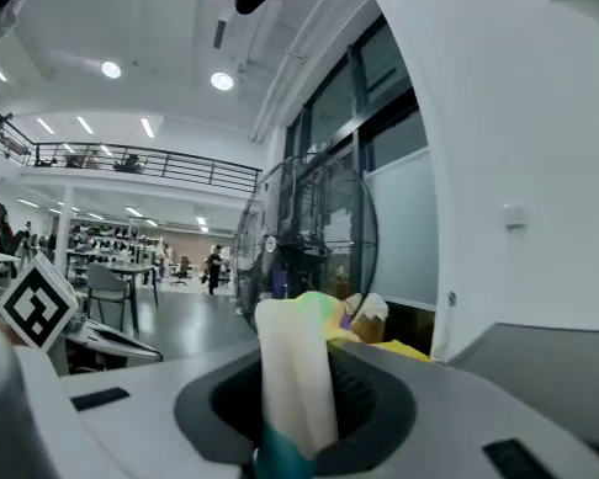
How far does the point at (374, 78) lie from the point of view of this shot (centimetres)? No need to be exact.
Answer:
199
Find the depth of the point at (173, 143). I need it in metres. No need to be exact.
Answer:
4.55
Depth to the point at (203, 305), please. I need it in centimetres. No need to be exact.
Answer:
341
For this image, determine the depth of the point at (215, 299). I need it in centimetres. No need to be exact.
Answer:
406
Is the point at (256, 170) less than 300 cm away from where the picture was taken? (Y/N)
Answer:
N.
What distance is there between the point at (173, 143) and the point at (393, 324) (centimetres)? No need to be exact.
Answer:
656
